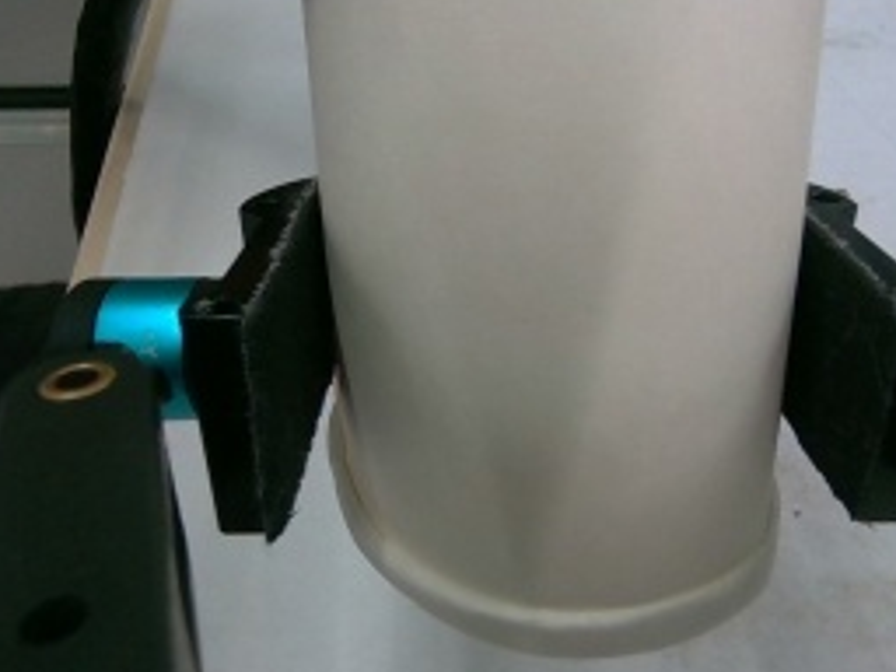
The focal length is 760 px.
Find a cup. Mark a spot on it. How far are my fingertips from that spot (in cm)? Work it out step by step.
Where the fingertips would meet: pixel (539, 319), depth ~ 11.2 cm
Cup: pixel (561, 208), depth ~ 7.4 cm
Ahead = object depth - fingertip depth = 7.4 - 11.2 = -3.8 cm
Right of the fingertips ~ -0.1 cm
Down from the fingertips ~ -1.3 cm
Straight-line distance = sqrt(ahead**2 + right**2 + down**2) = sqrt((-3.8)**2 + (-0.1)**2 + (-1.3)**2) = 4.0 cm
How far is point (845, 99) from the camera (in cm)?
33.1
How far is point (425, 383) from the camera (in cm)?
8.4
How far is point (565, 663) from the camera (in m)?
0.161
